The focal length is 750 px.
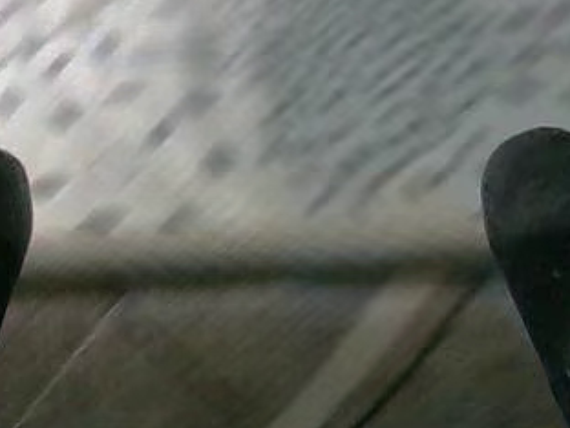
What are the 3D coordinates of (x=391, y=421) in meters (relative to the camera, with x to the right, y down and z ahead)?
(0.021, 0.042, 0.160)

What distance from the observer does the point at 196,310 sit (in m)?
0.15

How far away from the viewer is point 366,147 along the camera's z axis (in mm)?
166

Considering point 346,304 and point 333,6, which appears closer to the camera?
point 346,304

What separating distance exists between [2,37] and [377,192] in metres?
0.12

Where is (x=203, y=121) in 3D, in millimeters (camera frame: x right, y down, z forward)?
(-19, -22, 175)

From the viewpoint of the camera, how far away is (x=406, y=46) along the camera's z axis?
18.8 cm

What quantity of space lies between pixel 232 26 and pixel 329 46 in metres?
0.03

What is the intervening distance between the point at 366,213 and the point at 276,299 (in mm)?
25

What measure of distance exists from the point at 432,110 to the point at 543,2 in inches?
2.11

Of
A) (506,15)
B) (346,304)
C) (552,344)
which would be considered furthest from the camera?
(506,15)

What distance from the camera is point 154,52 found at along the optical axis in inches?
7.63

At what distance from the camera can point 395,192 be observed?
0.518 ft

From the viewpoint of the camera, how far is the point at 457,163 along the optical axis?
0.531 ft

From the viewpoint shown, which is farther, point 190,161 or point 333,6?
point 333,6

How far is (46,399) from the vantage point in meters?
0.16

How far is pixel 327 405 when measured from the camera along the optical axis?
15.8cm

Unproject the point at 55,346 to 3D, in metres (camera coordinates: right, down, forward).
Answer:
(-0.048, 0.027, 0.154)

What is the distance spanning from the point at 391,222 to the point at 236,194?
33 millimetres

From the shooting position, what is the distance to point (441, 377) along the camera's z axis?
0.16m

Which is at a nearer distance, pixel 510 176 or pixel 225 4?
pixel 510 176

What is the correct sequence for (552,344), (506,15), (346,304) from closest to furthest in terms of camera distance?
(552,344), (346,304), (506,15)
